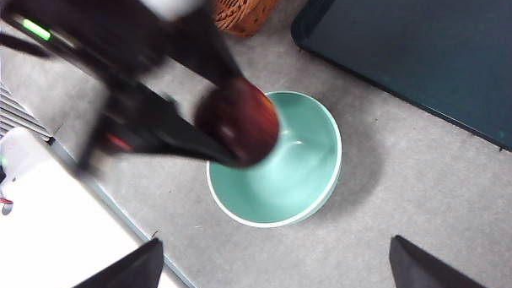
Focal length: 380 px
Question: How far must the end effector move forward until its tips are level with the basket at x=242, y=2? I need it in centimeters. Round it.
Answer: around 30 centimeters

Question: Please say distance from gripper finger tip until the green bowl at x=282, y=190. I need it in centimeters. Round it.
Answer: around 23 centimeters

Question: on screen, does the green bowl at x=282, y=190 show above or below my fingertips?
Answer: above

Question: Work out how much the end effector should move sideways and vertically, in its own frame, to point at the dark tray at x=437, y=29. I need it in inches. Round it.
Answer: right 6 inches; up 2 inches

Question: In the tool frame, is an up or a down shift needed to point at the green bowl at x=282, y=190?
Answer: down

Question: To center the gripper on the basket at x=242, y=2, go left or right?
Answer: left

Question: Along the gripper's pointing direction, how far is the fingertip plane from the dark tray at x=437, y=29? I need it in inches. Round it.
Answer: around 11 inches

